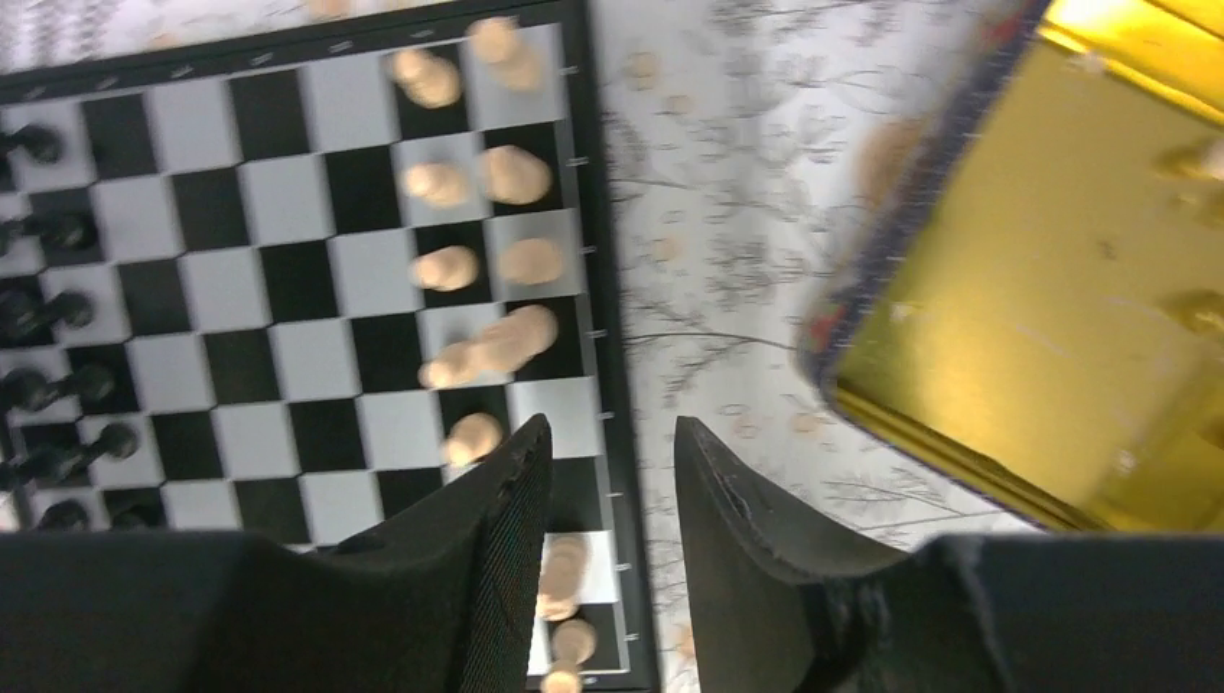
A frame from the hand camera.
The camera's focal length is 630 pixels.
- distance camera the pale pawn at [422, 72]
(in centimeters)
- 20.5 centimeters from the camera.
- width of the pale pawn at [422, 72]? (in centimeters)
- The pale pawn at [422, 72]: about 1.7 centimeters.
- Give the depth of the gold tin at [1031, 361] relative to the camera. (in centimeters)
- Around 23.3 centimeters.
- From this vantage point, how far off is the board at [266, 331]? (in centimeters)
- The depth is 25.0 centimeters.
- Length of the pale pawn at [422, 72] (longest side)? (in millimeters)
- Approximately 28 millimeters.
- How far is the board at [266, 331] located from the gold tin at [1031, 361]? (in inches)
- Straight line: 11.7 inches.
